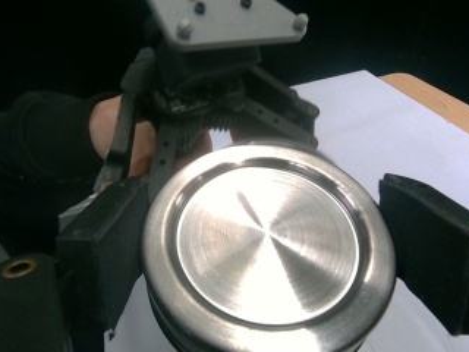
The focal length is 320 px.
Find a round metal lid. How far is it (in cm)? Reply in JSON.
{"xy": [268, 251], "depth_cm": 7.9}
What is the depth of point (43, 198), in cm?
28.6
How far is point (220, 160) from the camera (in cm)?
9.3
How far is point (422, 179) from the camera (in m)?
0.38
